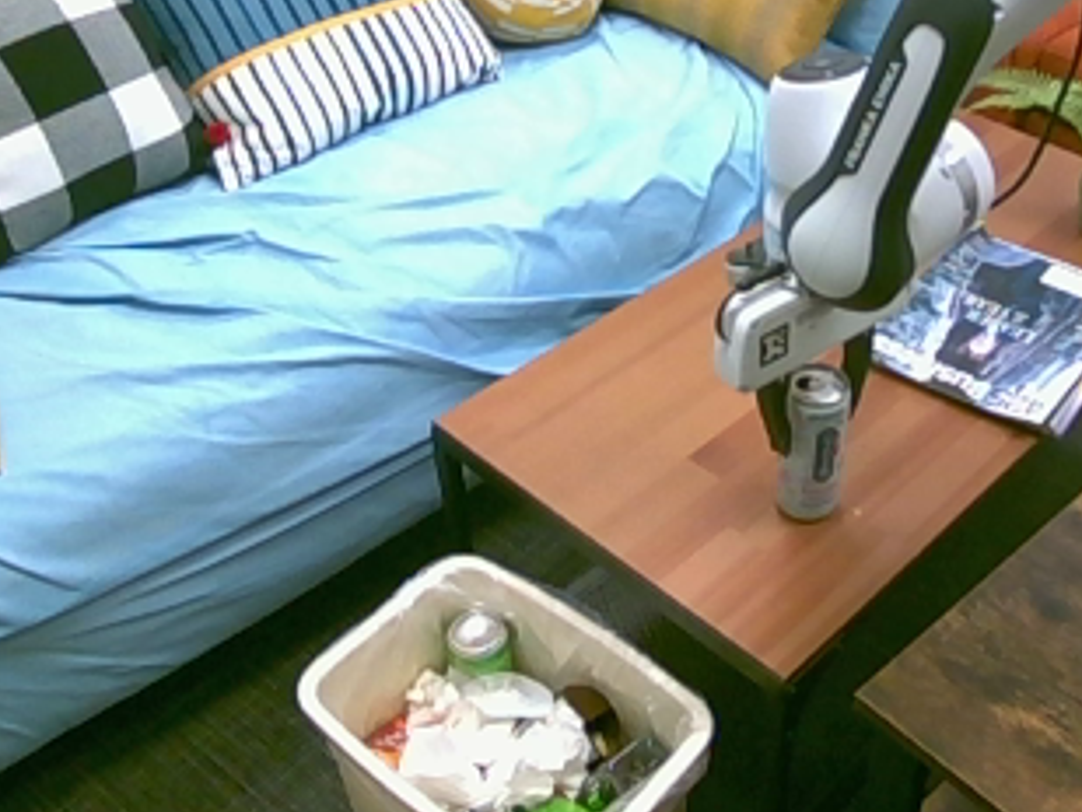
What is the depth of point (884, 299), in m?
0.937
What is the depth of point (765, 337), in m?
1.085
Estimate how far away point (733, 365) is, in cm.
108.6
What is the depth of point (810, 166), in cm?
102.3
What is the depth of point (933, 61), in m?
0.850
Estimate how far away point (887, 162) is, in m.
0.890
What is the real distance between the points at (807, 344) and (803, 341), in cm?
0.6
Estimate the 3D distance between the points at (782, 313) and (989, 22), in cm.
33.2
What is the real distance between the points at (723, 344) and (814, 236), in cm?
18.5
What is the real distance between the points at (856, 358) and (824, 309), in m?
0.091
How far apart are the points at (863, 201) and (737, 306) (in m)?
0.194
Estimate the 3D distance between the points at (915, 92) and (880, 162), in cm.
5.4
